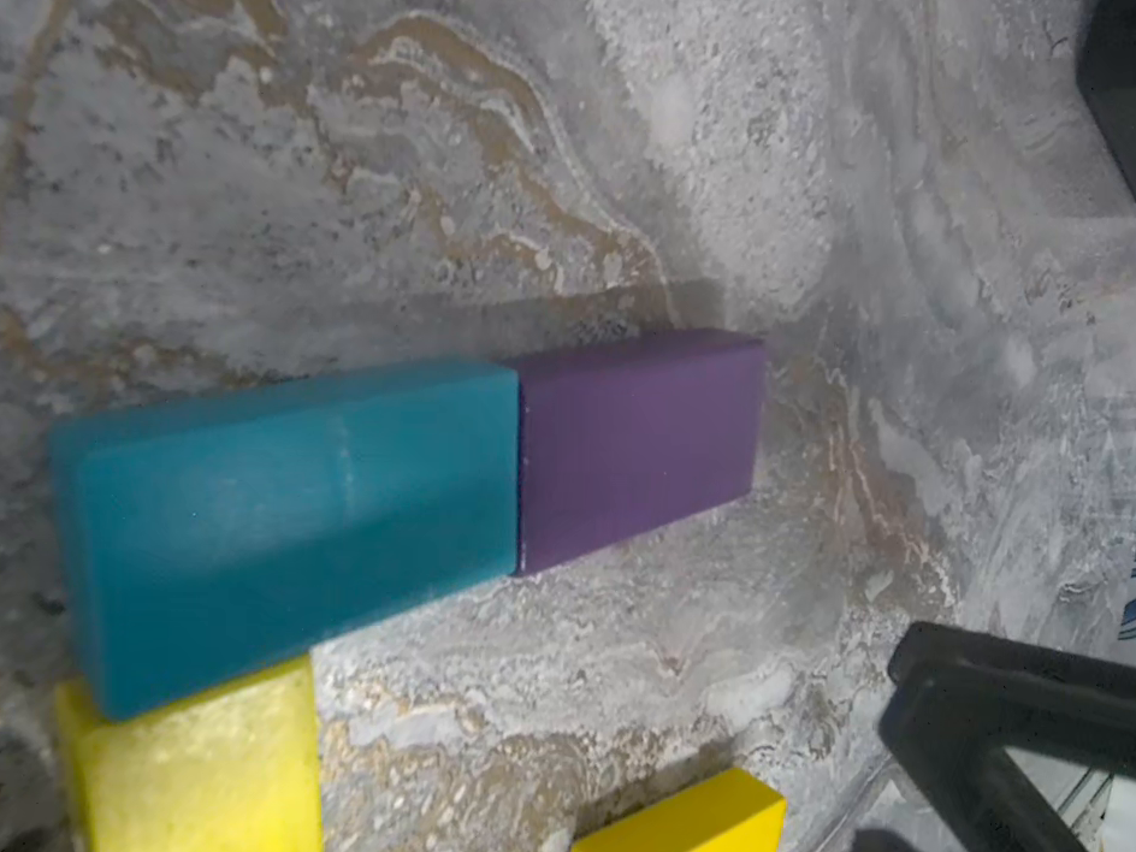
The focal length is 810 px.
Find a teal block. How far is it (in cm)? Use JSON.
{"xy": [273, 514], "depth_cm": 9.5}
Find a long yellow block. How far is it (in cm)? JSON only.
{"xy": [193, 785], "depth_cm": 9.7}
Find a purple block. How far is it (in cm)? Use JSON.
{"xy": [634, 414], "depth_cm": 13.0}
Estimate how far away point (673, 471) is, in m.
0.14
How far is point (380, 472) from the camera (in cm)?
10.3
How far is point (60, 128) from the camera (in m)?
0.09
